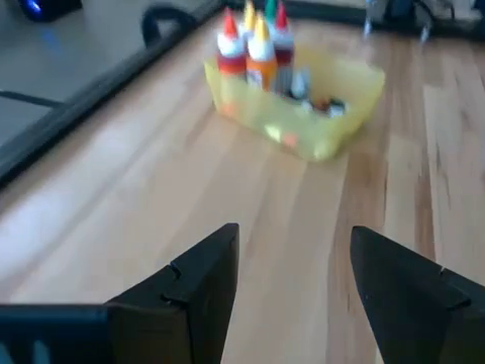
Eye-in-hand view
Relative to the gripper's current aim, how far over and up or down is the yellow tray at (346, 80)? Right by 8.4cm; up by 3.9cm
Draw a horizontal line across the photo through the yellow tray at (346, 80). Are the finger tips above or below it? Below
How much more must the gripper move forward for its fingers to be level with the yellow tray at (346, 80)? Approximately 34.1cm
